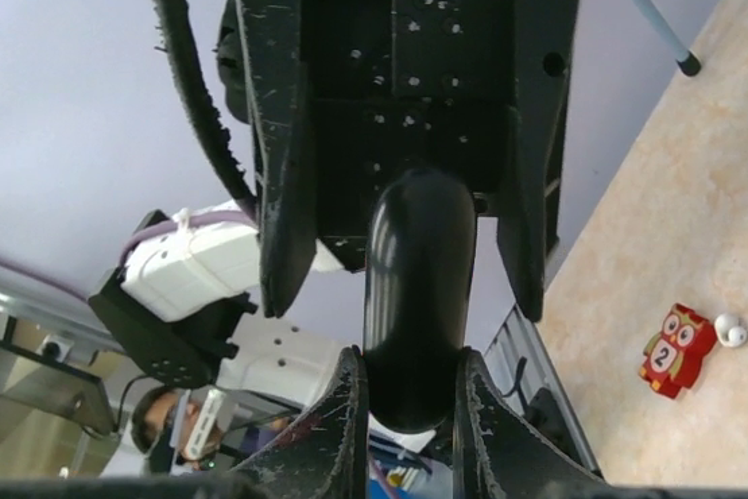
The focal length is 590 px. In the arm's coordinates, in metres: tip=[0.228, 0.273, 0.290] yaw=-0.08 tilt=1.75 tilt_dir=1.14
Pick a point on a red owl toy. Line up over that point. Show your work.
Red owl toy: at (681, 344)
Going straight down, the gripper lands: right of the picture
Offset right in the picture ≈ -0.055 m
Offset up in the picture ≈ 0.266 m
Picture right, in the arm's axes = (cos(yaw), sin(yaw)) = (cos(-0.08), sin(-0.08)) = (0.997, -0.080)
Picture up, in the arm's axes = (-sin(yaw), cos(yaw)) = (0.080, 0.997)
Move = offset right * picture right + offset up * picture up = -0.055 * (0.997, -0.080) + 0.266 * (0.080, 0.997) = (-0.034, 0.270) m
Goal = tip + move = (0.228, 0.273) + (-0.034, 0.270) = (0.194, 0.543) m
Length of the move = sqrt((-0.034)^2 + 0.270^2) = 0.272 m
Already lined up (within 0.02 m)? 0.272 >= 0.02, so no
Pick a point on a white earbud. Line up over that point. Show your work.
White earbud: at (732, 331)
Going straight down, the gripper lands: right of the picture
Offset right in the picture ≈ -0.019 m
Offset up in the picture ≈ 0.239 m
Picture right, in the arm's axes = (cos(yaw), sin(yaw)) = (cos(-0.08), sin(-0.08)) = (0.997, -0.080)
Picture up, in the arm's axes = (-sin(yaw), cos(yaw)) = (0.080, 0.997)
Move = offset right * picture right + offset up * picture up = -0.019 * (0.997, -0.080) + 0.239 * (0.080, 0.997) = (0.000, 0.240) m
Goal = tip + move = (0.228, 0.273) + (0.000, 0.240) = (0.228, 0.513) m
Length of the move = sqrt(0.000^2 + 0.240^2) = 0.240 m
Already lined up (within 0.02 m)? 0.240 >= 0.02, so no
